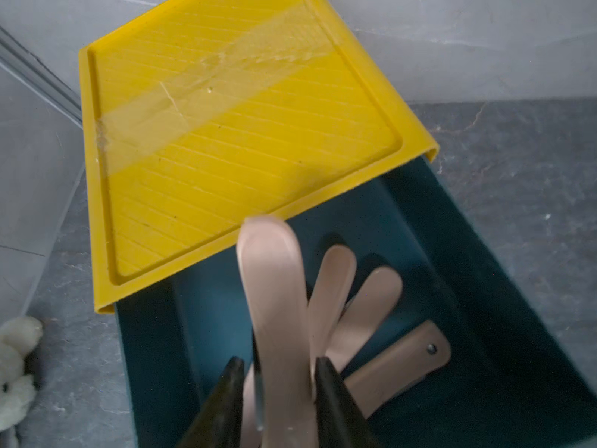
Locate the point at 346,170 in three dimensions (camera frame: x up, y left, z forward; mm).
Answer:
(24, -23, 125)

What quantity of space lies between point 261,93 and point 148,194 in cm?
8.6

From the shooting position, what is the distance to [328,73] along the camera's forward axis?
0.477ft

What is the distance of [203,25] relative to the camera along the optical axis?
17.6 centimetres

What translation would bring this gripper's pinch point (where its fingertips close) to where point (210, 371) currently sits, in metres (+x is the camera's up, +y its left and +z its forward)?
(-0.044, 0.055, 0.074)

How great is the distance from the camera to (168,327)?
0.539 ft

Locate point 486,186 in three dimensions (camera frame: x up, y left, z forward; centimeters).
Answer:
(4.5, -24.1, 34.0)

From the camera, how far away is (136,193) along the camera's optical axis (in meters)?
0.14

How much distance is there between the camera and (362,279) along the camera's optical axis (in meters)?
0.18

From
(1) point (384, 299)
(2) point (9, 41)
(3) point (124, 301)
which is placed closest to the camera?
(3) point (124, 301)

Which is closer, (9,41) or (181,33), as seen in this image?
(181,33)

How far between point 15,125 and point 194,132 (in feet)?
1.71

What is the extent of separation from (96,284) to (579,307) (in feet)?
1.43

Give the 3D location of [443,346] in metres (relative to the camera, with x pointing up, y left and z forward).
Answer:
(-0.068, -0.086, 0.155)

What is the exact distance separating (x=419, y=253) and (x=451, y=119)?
294mm

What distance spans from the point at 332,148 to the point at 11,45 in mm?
606

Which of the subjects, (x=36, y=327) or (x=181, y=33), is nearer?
(x=181, y=33)

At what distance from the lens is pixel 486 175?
34.5 cm

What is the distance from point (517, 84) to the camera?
0.36m

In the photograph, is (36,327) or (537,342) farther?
(36,327)

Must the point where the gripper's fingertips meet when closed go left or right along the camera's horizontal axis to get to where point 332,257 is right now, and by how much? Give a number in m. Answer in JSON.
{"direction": "right", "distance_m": 0.028}

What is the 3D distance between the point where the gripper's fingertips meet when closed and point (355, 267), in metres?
0.09

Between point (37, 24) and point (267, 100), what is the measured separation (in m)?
0.49

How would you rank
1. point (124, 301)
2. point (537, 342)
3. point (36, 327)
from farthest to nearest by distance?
point (36, 327), point (124, 301), point (537, 342)

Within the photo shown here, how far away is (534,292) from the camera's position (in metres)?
0.30

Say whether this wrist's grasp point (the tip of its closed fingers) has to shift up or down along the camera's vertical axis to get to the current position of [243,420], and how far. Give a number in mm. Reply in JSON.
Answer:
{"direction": "down", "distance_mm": 61}

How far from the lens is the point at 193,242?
12.5 cm
